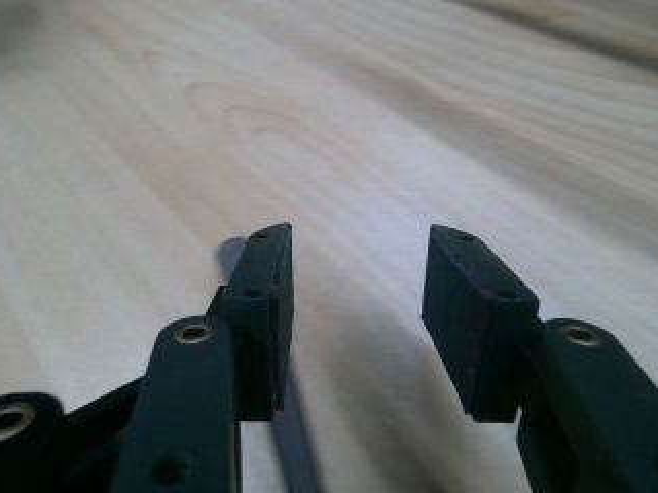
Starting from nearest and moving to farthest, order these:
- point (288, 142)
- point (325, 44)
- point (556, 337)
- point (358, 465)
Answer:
point (556, 337), point (358, 465), point (288, 142), point (325, 44)

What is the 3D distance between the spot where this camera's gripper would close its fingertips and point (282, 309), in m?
0.036

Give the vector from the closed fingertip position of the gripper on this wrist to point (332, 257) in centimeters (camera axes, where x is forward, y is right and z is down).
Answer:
(2.4, -0.7, -0.3)

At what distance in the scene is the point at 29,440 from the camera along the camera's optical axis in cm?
5.1

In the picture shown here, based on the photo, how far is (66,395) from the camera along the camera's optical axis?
125 millimetres

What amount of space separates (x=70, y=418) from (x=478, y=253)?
0.234 ft

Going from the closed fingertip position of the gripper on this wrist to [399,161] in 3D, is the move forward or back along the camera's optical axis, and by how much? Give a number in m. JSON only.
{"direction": "forward", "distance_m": 0.043}

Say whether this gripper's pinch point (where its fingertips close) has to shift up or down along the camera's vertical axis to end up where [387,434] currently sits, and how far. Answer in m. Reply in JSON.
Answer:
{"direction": "down", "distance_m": 0.038}

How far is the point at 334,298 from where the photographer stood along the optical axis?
5.06 inches

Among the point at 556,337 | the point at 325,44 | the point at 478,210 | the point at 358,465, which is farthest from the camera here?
the point at 325,44

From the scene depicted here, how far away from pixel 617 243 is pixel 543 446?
0.273 feet

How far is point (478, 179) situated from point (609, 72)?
0.232 ft

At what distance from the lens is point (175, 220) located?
15.7 cm

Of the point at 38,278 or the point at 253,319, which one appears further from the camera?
the point at 38,278

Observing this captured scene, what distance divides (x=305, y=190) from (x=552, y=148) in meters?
0.083

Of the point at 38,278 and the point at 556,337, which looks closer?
the point at 556,337

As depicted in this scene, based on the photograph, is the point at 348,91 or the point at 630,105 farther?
the point at 348,91

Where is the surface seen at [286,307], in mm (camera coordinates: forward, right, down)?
(88, -8, 12)

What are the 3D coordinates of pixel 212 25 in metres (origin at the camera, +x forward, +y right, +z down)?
(0.231, -0.061, -0.115)

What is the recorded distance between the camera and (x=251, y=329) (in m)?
0.071

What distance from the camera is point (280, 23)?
0.220 m

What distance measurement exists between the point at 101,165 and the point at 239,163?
6.1 centimetres

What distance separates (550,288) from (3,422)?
11.9 cm

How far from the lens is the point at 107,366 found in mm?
128

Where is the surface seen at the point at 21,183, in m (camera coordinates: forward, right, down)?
(0.184, -0.129, -0.026)

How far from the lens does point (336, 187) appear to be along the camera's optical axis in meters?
0.153

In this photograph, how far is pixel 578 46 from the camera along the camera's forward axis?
0.173m
